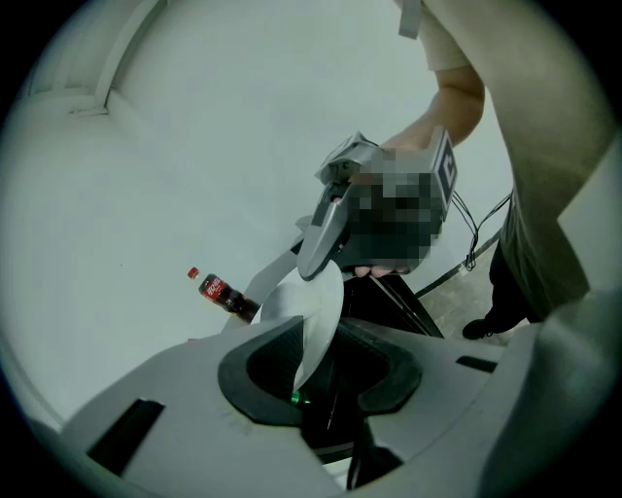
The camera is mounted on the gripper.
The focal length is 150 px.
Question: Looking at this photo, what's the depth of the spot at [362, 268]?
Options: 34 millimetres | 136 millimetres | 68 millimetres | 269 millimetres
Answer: 136 millimetres

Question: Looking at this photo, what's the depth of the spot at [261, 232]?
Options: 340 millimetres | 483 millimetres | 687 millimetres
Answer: 687 millimetres

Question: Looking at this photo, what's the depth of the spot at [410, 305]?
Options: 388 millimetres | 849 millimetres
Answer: 388 millimetres

